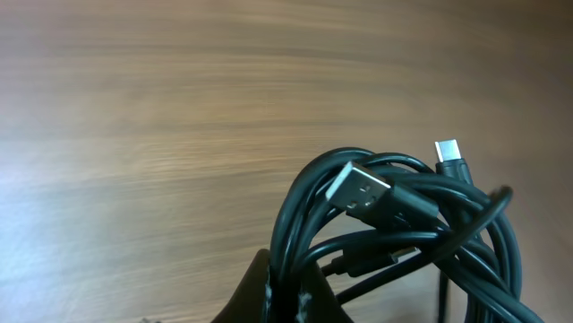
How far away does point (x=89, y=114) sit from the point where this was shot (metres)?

0.289 m

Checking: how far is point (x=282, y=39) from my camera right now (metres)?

0.389 m

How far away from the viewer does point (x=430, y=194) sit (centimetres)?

9.4 cm

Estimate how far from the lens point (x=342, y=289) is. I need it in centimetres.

29.9 cm

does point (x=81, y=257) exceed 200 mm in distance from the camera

Yep

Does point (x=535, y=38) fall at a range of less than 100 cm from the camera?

Yep

